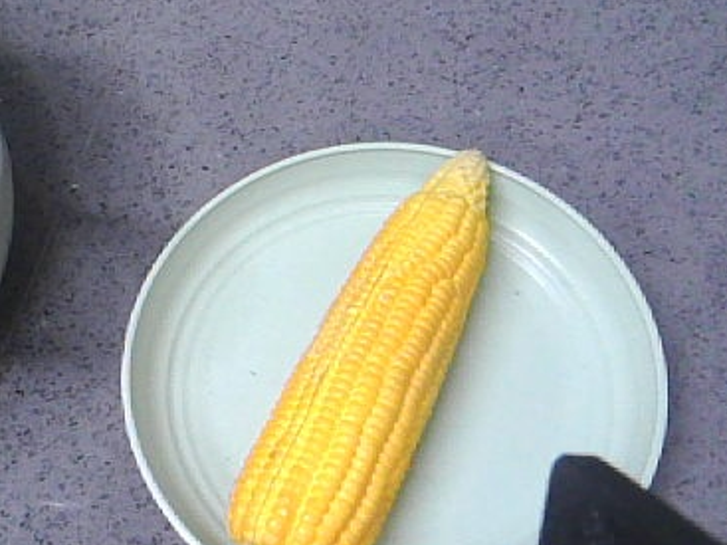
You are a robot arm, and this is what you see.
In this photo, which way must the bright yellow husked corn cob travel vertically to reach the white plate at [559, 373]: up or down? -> up
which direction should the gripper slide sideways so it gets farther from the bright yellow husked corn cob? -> left
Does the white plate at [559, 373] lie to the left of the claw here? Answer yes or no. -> No
